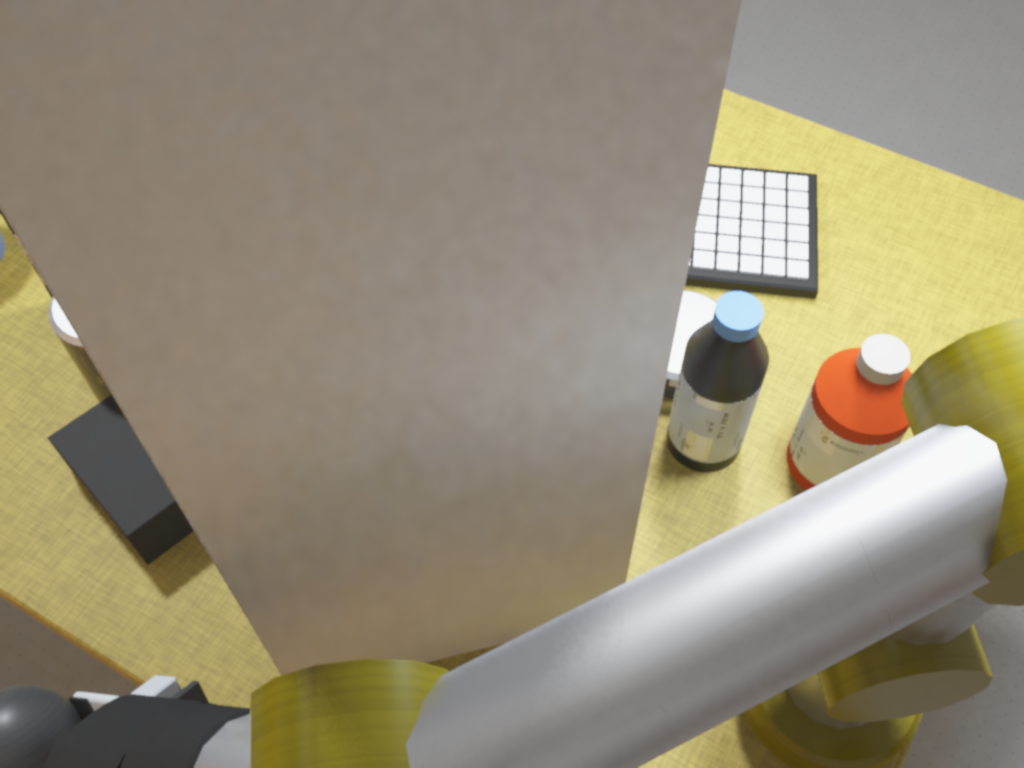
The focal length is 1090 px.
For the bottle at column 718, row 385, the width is 0.053 meters.
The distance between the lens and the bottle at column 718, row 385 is 0.705 meters.
